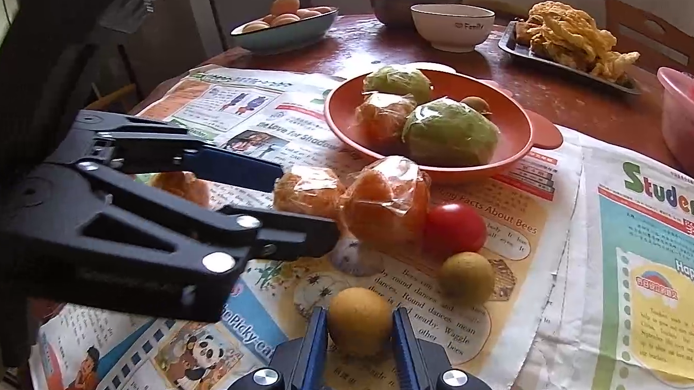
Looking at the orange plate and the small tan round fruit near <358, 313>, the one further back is the orange plate.
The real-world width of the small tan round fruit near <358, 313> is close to 24 mm.
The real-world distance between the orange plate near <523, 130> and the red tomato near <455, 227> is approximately 106 mm.
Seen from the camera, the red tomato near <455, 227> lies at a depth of 132 mm.
